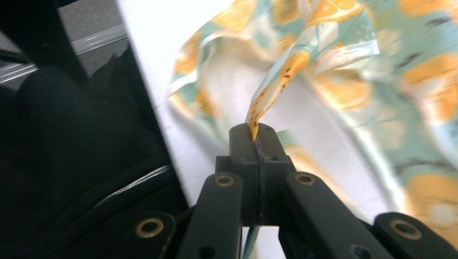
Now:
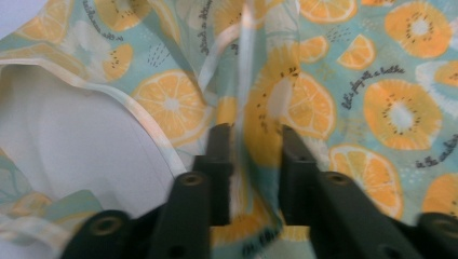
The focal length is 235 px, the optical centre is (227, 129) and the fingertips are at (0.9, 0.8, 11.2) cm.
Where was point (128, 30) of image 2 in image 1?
[290, 24]
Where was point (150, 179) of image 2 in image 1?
[326, 133]
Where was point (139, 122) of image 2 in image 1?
[311, 91]
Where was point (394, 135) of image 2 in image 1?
out of view
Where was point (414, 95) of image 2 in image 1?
out of view
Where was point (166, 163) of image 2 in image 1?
[337, 122]
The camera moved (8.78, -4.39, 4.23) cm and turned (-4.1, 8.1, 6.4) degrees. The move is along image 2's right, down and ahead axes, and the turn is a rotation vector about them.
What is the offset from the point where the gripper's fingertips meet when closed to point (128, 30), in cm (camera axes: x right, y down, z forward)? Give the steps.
In image 1: (290, 24)
Lens distortion: small
With the camera's turn undone = (290, 24) rotated by (4.1, -8.1, -6.4) degrees = (244, 1)
Shift in x = 244 - 128 = 116 px
Pixels from centre = 244 - 227 = 17 px
Depth = (focal length * move right - pixels from centre * move ahead) / shift = (235 * 8.78 - 17 * 4.23) / 116 = (2063.3 - 71.91) / 116 = 1991.39 / 116 = 17.2 cm
Right of the camera ~ -7.4 cm
Down from the camera ~ -7.3 cm
From the fingertips = (right, down, depth) - fingertips = (-7.4, -7.3, 17.2) - (0.9, 0.8, 11.2) = (-8.3, -8.1, 6.0) cm
Would the fingertips close on that exact spot? no
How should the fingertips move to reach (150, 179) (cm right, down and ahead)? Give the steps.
In image 1: (326, 133)
Lens distortion: small
With the camera's turn undone = (326, 133) rotated by (4.1, -8.1, -6.4) degrees = (288, 108)
Shift in x = 288 - 150 = 138 px
Pixels from centre = 288 - 227 = 61 px
Depth = (focal length * move right - pixels from centre * move ahead) / shift = (235 * 8.78 - 61 * 4.23) / 138 = (2063.3 - 258.03) / 138 = 1805.27 / 138 = 13.1 cm
Right of the camera = (x - centre x) * depth / focal length = (150 - 227) * 13.1 / 235 = -4.3 cm
Down from the camera = (y - centre y) * depth / focal length = (179 - 129) * 13.1 / 235 = 2.8 cm
From the fingertips = (right, down, depth) - fingertips = (-4.3, 2.8, 13.1) - (0.9, 0.8, 11.2) = (-5.2, 2.0, 1.9) cm
Would the fingertips close on that exact spot? no
